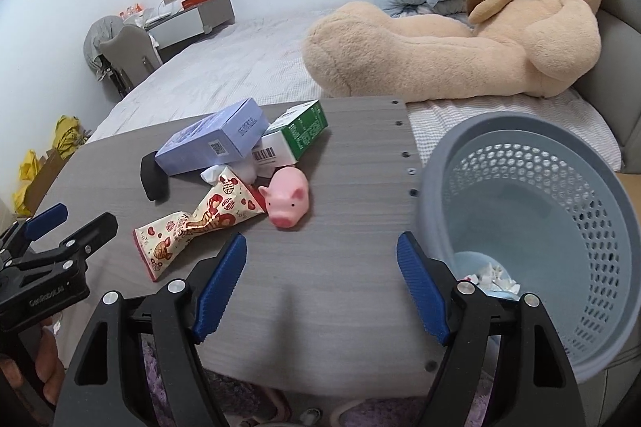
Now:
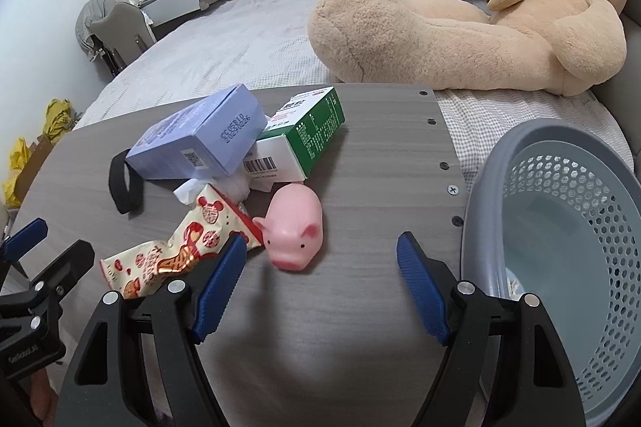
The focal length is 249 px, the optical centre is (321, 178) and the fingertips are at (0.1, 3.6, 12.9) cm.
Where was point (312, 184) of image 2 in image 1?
[302, 169]
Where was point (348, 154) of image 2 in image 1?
[331, 149]
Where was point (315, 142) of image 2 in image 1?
[303, 138]
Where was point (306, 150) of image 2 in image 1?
[296, 143]
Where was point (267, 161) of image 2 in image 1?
[268, 151]
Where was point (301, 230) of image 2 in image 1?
[292, 193]
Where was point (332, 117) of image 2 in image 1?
[316, 122]
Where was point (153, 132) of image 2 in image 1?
[180, 135]
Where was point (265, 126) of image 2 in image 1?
[267, 128]
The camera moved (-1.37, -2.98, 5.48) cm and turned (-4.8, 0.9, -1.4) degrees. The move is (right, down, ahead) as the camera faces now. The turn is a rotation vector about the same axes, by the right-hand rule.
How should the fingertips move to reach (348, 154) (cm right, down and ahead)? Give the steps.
Same point in image 1: (331, 149)
Lens distortion: small
With the camera's turn undone = (331, 149) rotated by (4.8, -0.9, 1.4) degrees = (328, 128)
Shift in y = 128 - 154 = -26 px
Pixels from centre = 128 - 178 = -50 px
Depth = (focal length * move down - pixels from centre * move ahead) / shift = (249 * (-2.98) - (-50) * 5.48) / (-26) = (-742.02 - (-274)) / (-26) = -468.02 / (-26) = 18.0 cm
Right of the camera = (x - centre x) * depth / focal length = (348 - 321) * 18.0 / 249 = 2.0 cm
Down from the camera = (y - centre y) * depth / focal length = (154 - 178) * 18.0 / 249 = -1.7 cm
From the fingertips = (right, down, depth) - fingertips = (2.0, -1.7, 18.0) - (0.1, 3.6, 12.9) = (1.9, -5.3, 5.1) cm
Between the fingers? no
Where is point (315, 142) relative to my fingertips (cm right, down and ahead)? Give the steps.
Same point in image 1: (303, 138)
Lens distortion: small
With the camera's turn undone = (303, 138) rotated by (4.8, -0.9, 1.4) degrees = (300, 116)
Shift in y = 116 - 142 = -26 px
Pixels from centre = 116 - 178 = -62 px
Depth = (focal length * move down - pixels from centre * move ahead) / shift = (249 * (-2.98) - (-62) * 5.48) / (-26) = (-742.02 - (-339.76)) / (-26) = -402.26 / (-26) = 15.5 cm
Right of the camera = (x - centre x) * depth / focal length = (315 - 321) * 15.5 / 249 = -0.4 cm
Down from the camera = (y - centre y) * depth / focal length = (142 - 178) * 15.5 / 249 = -2.2 cm
From the fingertips = (right, down, depth) - fingertips = (-0.4, -2.2, 15.5) - (0.1, 3.6, 12.9) = (-0.5, -5.8, 2.6) cm
Between the fingers? no
